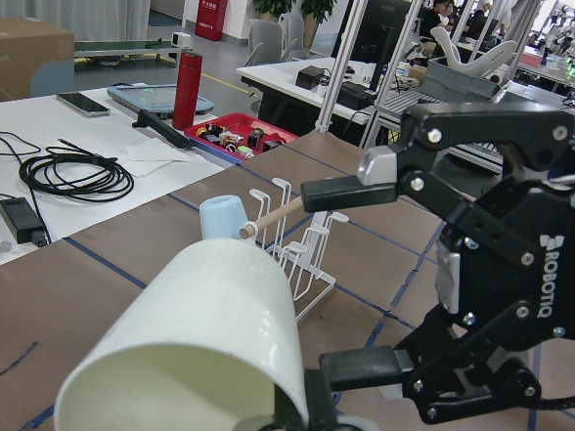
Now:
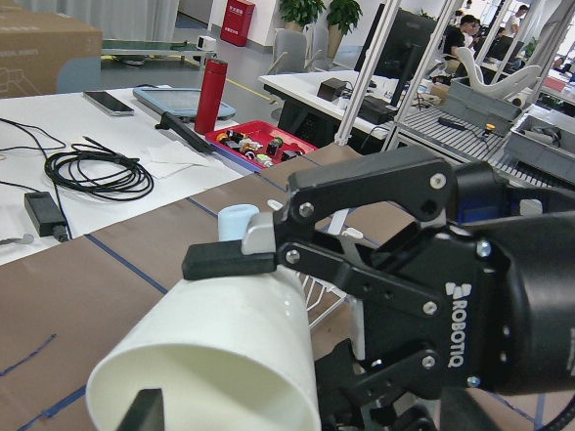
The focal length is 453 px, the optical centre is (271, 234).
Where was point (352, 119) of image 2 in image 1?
[332, 106]
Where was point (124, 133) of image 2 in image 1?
[101, 133]
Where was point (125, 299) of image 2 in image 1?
[109, 301]
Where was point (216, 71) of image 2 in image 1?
[191, 65]
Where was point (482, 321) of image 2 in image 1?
moved
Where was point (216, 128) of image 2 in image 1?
[195, 123]
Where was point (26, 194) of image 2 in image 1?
[1, 201]
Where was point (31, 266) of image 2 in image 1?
[8, 273]
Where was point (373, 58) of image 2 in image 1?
[348, 42]
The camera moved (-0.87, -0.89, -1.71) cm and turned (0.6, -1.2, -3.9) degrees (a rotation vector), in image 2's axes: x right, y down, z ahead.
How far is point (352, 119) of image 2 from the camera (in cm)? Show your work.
Match in image 1: (332, 106)
Lens distortion: small
Corrected for the turn = (332, 106) rotated by (-0.6, 1.2, 3.9) degrees = (350, 115)
Disparity in y = 115 - 119 = -4 px, too small to triangulate
Depth ≈ 114.3 cm
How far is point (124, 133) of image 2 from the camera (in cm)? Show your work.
Match in image 1: (101, 133)
Lens distortion: small
Corrected for the turn = (101, 133) rotated by (-0.6, 1.2, 3.9) degrees = (119, 128)
Disparity in x = 119 - 124 = -5 px, too small to triangulate
Depth ≈ 121.0 cm
